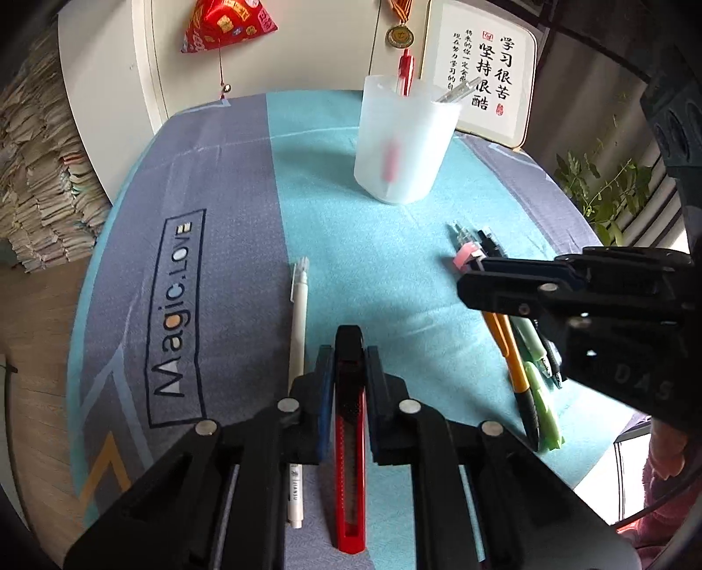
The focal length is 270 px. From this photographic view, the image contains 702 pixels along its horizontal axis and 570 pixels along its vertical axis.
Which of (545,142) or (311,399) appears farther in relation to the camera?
(545,142)

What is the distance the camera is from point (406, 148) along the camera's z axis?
0.173 meters

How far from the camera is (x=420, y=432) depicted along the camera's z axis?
0.067 m

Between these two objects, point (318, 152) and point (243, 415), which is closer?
point (243, 415)

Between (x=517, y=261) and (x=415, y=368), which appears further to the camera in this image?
(x=415, y=368)

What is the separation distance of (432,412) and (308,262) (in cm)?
12.3

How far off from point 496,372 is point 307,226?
166 mm

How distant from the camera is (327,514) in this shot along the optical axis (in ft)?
0.319

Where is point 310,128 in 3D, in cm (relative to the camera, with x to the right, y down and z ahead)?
(-5.1, -19.1, 28.2)

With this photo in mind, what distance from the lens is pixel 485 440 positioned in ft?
0.196

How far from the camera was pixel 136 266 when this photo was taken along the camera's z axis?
156 millimetres

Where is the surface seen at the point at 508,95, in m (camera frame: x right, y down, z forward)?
(0.247, -0.303, 0.292)

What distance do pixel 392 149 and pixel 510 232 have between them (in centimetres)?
13.8

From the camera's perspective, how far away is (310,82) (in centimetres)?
51.2

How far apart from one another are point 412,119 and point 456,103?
3.9 centimetres

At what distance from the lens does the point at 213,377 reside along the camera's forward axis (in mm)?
126

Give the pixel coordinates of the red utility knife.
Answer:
(350,439)

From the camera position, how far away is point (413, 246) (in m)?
0.195
